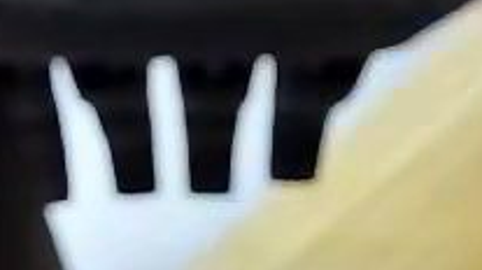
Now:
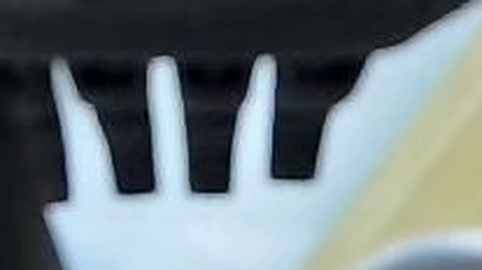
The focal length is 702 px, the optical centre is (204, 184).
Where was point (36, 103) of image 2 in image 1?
on the gripper
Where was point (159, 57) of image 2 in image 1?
on the gripper
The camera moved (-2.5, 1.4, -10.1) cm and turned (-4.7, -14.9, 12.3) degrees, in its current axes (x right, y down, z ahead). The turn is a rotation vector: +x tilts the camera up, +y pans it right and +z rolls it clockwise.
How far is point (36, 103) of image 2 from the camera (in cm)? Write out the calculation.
Same point in image 1: it moves with the camera, so can't triangulate
Estimated depth: about 11.1 cm
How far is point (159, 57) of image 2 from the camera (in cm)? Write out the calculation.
Same point in image 1: it moves with the camera, so can't triangulate
Estimated depth: about 6.7 cm
